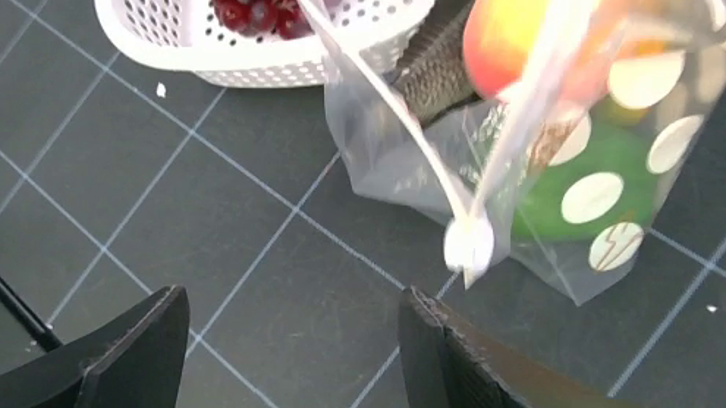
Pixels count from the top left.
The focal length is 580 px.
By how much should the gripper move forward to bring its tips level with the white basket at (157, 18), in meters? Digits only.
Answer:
0.298
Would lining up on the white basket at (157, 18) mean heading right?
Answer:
no
